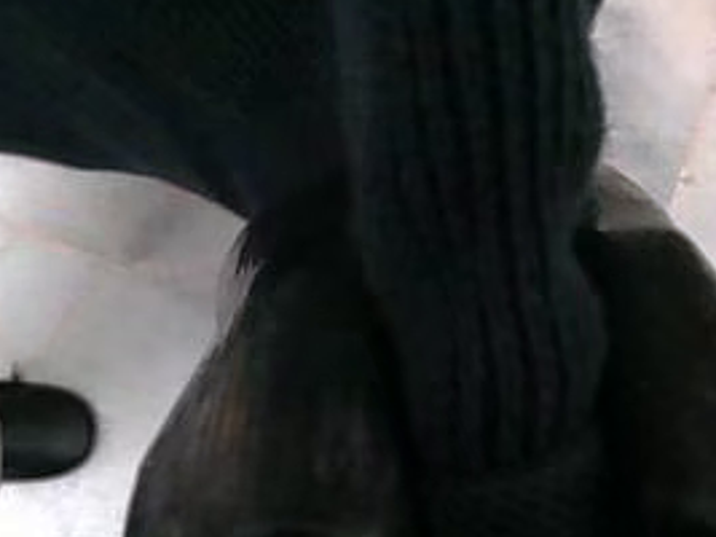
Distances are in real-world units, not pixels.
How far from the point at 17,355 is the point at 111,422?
3.21 inches

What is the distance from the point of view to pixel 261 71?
0.290 ft

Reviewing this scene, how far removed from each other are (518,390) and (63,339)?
0.743 meters

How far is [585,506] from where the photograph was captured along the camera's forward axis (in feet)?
0.202

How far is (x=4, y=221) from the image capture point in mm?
779

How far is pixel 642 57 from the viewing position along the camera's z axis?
84.5 centimetres

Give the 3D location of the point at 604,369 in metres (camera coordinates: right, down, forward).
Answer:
(0.015, 0.006, 0.064)

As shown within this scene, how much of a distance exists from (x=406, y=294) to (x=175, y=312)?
0.728 m

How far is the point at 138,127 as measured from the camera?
10.1 centimetres

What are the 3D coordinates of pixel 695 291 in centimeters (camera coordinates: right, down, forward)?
(2.1, 0.1, 6.8)

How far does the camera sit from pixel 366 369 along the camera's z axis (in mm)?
62

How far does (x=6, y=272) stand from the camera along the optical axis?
0.774 meters

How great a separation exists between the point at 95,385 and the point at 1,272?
0.105m

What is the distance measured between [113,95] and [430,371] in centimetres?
4.8

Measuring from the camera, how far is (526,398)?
62 mm

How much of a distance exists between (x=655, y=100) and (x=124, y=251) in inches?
16.58

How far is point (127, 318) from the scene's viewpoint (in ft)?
2.542

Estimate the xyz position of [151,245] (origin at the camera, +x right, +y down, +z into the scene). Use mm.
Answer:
(-150, -17, 782)
